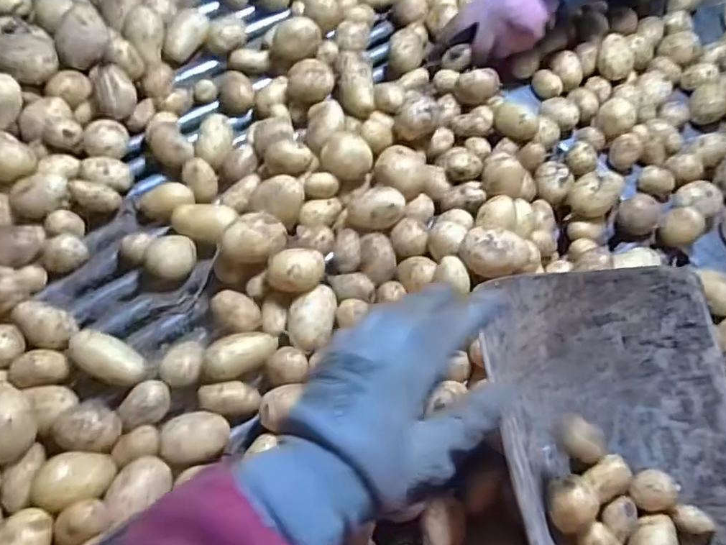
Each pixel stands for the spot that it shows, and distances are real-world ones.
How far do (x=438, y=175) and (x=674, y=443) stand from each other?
13.04 inches

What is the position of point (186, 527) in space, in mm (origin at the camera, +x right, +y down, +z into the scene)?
(-77, 111, 243)

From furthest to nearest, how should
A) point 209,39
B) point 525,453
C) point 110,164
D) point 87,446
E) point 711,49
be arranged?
1. point 711,49
2. point 209,39
3. point 110,164
4. point 87,446
5. point 525,453

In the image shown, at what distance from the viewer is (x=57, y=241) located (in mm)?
515

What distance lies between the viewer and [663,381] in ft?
1.359

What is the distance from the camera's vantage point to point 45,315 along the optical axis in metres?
0.477

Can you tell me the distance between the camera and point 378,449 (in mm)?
281

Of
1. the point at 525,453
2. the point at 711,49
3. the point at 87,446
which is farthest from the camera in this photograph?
the point at 711,49

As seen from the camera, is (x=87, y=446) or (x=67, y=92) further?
(x=67, y=92)

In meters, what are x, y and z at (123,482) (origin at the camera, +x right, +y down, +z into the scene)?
(-0.178, 0.156, 0.413)

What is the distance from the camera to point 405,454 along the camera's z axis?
0.933ft

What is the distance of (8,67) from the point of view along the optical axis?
561mm

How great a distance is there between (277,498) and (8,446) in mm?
265

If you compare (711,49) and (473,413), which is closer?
(473,413)

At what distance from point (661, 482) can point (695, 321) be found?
4.82 inches

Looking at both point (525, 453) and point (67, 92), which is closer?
point (525, 453)

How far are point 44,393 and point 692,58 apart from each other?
2.826ft

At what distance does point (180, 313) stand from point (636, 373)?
407mm

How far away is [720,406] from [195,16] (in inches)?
26.92

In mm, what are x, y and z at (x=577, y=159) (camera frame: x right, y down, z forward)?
(249, -132, 617)

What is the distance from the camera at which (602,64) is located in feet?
2.270

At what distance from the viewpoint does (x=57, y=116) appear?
58.5 centimetres

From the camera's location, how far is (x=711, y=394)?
40.0cm
